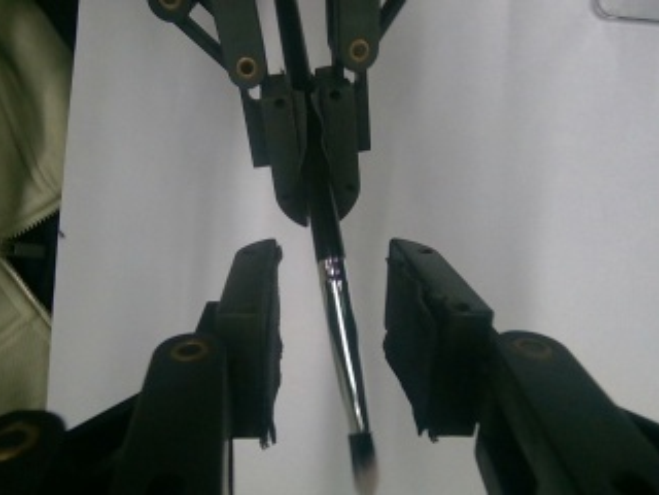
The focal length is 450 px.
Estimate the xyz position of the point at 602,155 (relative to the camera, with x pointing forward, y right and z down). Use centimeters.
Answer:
(22.5, 13.0, -4.4)

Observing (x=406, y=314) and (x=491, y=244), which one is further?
(x=491, y=244)

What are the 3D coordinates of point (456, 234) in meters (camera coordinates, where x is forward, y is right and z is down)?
(0.216, 0.059, -0.006)

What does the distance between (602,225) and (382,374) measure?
128mm

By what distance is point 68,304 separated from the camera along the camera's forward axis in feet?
0.63

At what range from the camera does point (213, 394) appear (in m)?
0.06

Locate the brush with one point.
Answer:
(338,331)

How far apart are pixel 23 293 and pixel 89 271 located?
0.259ft

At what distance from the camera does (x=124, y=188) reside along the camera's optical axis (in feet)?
0.64

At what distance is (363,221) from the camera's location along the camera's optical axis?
8.28 inches

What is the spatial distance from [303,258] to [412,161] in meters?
0.07

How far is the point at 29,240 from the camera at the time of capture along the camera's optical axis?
24.4 centimetres

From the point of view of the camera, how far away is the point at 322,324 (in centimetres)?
20.9

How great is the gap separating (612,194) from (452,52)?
0.339 feet

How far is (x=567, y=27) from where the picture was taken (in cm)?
22.1

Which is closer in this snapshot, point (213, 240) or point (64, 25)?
point (213, 240)

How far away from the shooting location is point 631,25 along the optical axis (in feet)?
0.74

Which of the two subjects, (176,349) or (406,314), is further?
(406,314)
